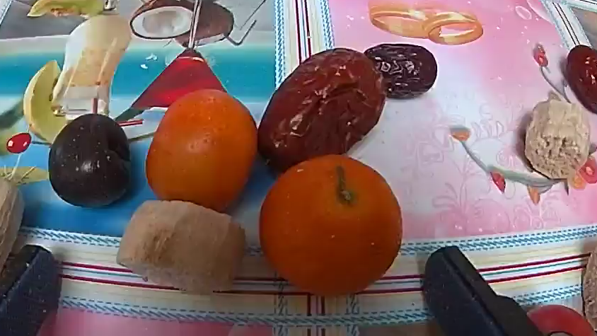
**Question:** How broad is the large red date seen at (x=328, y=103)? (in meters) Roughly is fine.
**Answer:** around 0.03m

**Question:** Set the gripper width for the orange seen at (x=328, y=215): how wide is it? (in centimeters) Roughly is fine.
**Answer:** around 3cm

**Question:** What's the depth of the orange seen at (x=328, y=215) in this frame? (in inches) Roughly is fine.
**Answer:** around 4in

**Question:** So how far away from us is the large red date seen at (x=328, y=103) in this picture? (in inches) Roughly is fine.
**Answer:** around 5in

